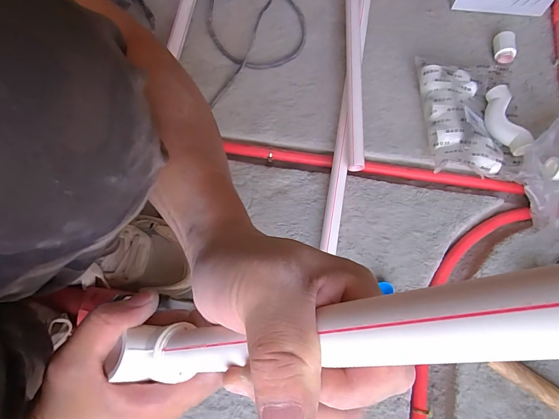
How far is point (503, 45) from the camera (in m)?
0.63
